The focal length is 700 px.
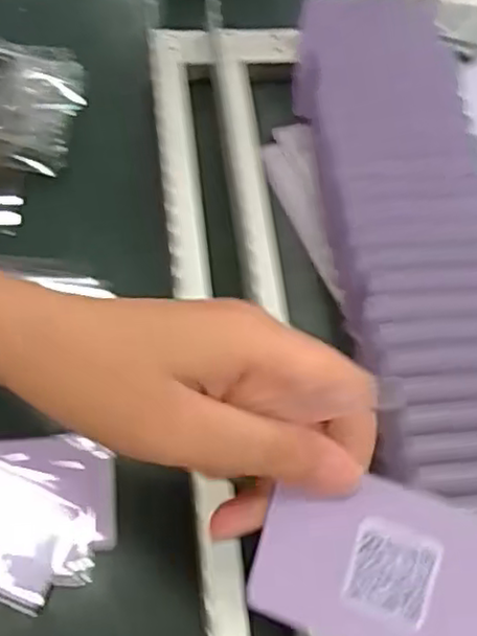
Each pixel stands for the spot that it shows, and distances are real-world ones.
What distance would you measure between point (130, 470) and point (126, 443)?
0.159 m

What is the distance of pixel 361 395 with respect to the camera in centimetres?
23.1

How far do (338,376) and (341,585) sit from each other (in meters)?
0.068

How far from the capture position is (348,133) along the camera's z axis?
1.546 feet

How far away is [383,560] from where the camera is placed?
0.230 metres

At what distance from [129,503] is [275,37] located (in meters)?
0.336

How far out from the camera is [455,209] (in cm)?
46.1

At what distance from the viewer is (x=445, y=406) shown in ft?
1.360

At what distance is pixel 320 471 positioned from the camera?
0.228 metres

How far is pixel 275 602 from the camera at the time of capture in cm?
23.6

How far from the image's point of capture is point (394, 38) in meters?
0.431

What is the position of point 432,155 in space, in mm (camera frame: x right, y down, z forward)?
(125, -105, 457)

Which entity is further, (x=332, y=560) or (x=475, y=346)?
(x=475, y=346)

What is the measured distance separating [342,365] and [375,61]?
0.922 ft

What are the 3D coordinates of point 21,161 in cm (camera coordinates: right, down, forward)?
(-13.6, -9.7, 43.1)

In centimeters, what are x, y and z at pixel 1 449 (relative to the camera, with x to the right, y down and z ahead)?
(-12.5, 6.9, 36.7)

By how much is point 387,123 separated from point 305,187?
0.223ft

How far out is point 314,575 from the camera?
234 millimetres

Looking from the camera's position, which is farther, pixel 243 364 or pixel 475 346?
pixel 475 346
